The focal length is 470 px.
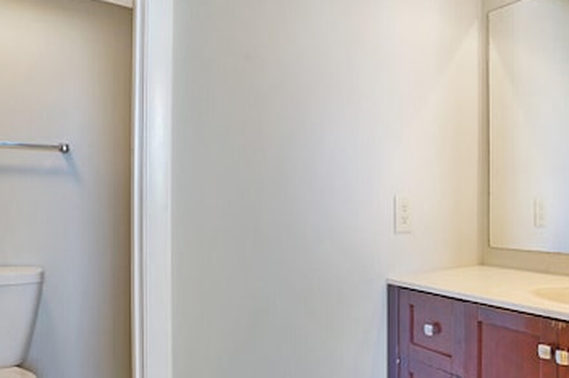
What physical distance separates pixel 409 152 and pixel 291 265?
631mm

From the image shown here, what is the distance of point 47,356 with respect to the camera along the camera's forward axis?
8.34 ft

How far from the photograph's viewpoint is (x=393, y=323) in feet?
5.25

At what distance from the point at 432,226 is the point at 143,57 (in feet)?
3.77

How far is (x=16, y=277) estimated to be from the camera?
2.31m

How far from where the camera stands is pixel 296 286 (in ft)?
4.87

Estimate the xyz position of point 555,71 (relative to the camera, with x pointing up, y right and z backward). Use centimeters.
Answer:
(48, 109, -173)

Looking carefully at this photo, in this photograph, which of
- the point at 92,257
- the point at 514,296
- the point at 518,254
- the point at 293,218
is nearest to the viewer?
the point at 514,296

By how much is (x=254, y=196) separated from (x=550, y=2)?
1.36 m

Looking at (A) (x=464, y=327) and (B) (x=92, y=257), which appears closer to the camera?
(A) (x=464, y=327)

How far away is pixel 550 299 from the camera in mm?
1333

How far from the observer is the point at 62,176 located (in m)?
2.59

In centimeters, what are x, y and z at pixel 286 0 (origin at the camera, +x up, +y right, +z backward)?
(58, 2, -150)

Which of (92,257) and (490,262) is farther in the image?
(92,257)

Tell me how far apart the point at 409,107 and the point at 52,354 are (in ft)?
7.00

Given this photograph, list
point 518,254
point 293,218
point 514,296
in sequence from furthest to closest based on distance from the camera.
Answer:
point 518,254 → point 293,218 → point 514,296

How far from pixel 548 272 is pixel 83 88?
7.86 ft

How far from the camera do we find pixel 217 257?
1378mm

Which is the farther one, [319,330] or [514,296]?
[319,330]

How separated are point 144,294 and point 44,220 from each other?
149cm

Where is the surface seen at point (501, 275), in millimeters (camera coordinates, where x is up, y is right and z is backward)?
(-330, 827, -1641)

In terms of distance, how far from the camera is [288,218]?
148 centimetres

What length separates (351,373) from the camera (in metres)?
1.56
